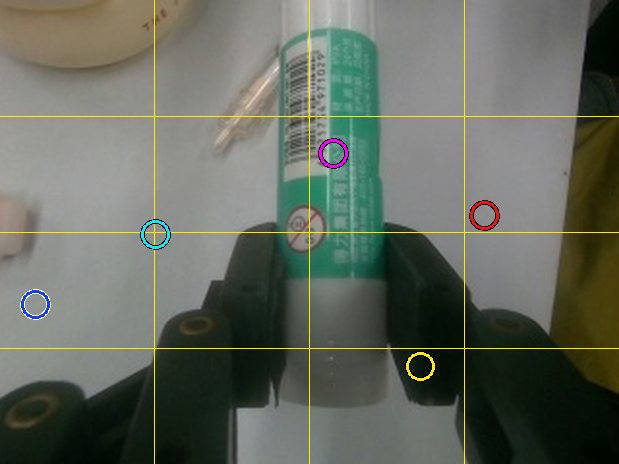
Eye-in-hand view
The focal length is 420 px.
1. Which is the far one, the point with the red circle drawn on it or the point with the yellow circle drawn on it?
point with the red circle drawn on it
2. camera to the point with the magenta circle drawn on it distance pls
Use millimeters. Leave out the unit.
78
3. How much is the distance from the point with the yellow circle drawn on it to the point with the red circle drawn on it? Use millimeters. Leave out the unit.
138
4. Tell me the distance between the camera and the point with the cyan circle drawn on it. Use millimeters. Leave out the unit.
166
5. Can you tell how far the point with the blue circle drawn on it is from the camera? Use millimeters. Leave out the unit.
152
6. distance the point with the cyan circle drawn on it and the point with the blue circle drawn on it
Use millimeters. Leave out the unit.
51
